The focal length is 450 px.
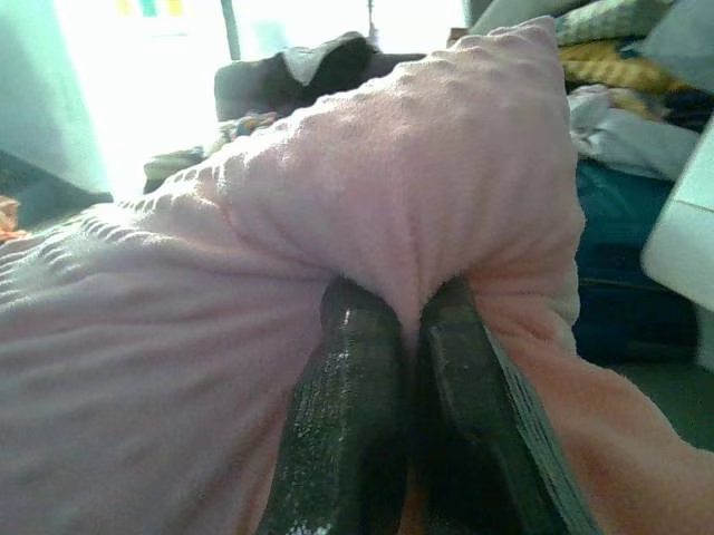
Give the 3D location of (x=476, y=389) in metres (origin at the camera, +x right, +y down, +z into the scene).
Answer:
(0.016, 0.017, 0.060)

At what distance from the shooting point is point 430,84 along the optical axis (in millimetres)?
126

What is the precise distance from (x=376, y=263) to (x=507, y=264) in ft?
0.127

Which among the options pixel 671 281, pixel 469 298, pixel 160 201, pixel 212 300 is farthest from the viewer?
pixel 671 281

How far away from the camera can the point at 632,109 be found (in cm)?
64.6

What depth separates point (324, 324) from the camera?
7.6 centimetres

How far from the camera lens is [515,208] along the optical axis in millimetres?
102

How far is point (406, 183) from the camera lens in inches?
3.36

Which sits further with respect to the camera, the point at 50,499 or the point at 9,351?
the point at 9,351

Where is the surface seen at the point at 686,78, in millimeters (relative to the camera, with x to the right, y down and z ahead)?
(362, -200, 506)

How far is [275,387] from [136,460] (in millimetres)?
29

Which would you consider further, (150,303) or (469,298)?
(150,303)

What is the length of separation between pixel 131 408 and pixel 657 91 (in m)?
0.785

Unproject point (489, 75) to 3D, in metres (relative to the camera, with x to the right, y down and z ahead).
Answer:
(0.038, -0.054, 0.134)

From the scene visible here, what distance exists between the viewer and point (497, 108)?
0.371 ft

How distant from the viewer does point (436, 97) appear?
11.5cm

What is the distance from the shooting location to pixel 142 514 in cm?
8.3

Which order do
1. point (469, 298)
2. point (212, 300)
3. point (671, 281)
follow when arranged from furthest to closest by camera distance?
1. point (671, 281)
2. point (212, 300)
3. point (469, 298)

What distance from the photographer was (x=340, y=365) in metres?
0.064

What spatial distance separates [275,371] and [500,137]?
0.073 m

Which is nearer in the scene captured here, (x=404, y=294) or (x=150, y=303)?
(x=404, y=294)

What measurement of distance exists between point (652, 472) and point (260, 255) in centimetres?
8.7
